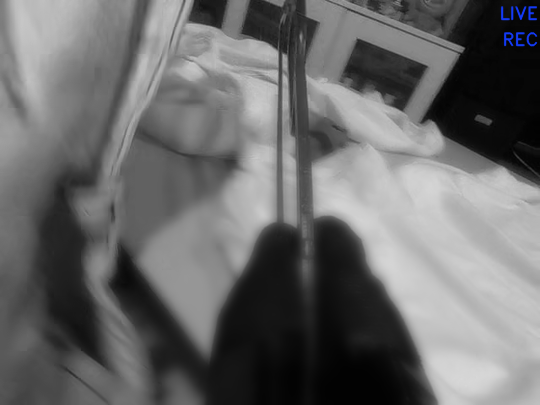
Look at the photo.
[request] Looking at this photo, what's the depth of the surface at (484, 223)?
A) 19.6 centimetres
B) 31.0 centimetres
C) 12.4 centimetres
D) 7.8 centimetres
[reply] B)
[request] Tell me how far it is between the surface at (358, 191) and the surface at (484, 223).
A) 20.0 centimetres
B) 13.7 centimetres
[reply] B)
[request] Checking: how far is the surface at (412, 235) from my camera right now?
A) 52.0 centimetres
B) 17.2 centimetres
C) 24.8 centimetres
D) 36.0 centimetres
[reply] C)
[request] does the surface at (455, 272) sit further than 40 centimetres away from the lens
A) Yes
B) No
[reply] B)
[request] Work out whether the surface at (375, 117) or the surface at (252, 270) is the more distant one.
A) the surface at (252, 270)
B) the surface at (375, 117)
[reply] B)
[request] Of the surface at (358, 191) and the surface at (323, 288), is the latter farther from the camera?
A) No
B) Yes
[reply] A)
